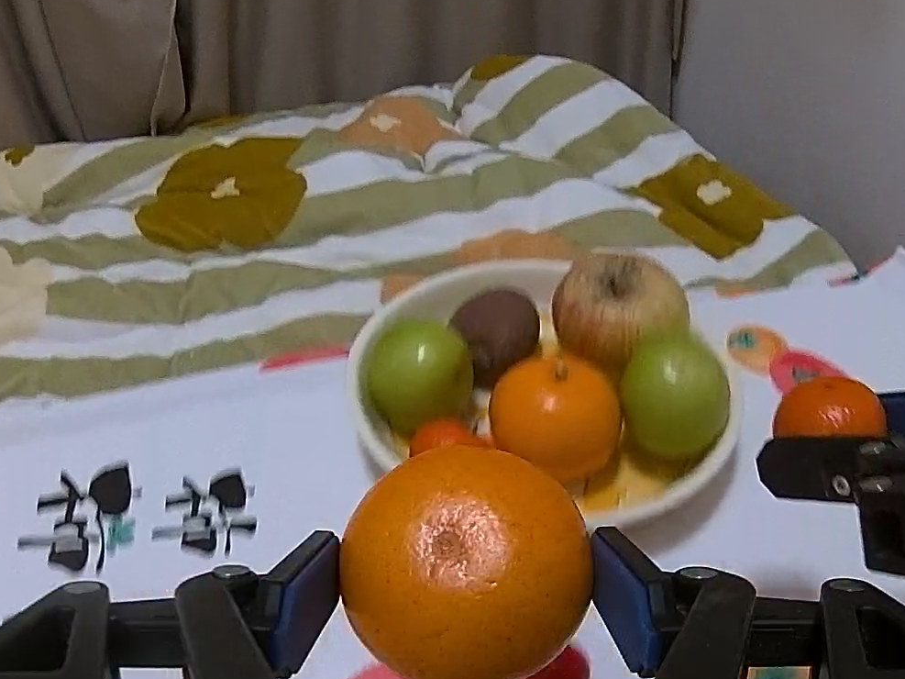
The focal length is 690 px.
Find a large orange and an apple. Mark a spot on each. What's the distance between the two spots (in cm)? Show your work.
Large orange: pixel (463, 557), depth ≈ 13.1 cm
Apple: pixel (677, 387), depth ≈ 29.2 cm
Offset across the image ≈ 9.9 cm
Depth offset = 29.2 - 13.1 = 16.1 cm
Straight-line distance = √(offset across the image² + depth offset²) = √(9.9² + 16.1²) = 18.9 cm
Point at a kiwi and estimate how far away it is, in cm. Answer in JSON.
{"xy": [499, 326], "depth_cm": 35.6}
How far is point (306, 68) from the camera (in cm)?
121.4
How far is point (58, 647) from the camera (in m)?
0.083
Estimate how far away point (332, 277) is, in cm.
77.5
